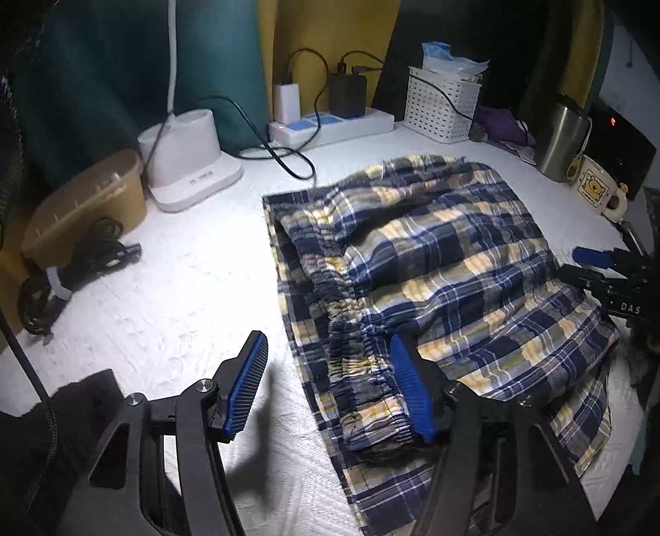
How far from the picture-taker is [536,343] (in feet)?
0.388

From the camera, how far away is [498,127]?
36.0cm

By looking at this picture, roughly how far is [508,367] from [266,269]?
0.552 feet

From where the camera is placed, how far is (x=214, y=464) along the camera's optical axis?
0.045m

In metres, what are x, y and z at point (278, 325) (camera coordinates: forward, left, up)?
(0.148, 0.031, -0.032)

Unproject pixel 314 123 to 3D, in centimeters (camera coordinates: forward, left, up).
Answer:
(30.0, 2.1, 20.1)

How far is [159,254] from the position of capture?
0.590 ft

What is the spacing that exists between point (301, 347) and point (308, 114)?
33.4 cm

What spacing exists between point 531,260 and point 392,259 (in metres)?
0.130

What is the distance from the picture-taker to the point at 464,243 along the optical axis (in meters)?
0.147

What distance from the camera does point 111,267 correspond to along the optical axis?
16.6 centimetres

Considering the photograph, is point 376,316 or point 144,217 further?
point 144,217

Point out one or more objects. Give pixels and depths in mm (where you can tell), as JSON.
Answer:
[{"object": "white basket", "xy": [441, 103], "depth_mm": 299}, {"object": "brown container", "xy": [83, 206]}, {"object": "elastic waistband", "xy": [351, 363], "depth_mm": 113}, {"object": "plaid pants", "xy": [433, 256], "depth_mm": 138}, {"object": "power strip", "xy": [330, 124], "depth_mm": 302}, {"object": "white textured cover", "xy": [173, 297], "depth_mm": 155}]

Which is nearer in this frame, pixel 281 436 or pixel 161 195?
pixel 281 436

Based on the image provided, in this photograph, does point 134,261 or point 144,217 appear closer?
point 134,261

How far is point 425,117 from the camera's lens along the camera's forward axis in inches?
13.37

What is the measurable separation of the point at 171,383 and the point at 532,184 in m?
0.509

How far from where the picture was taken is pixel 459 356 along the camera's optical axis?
0.401 ft
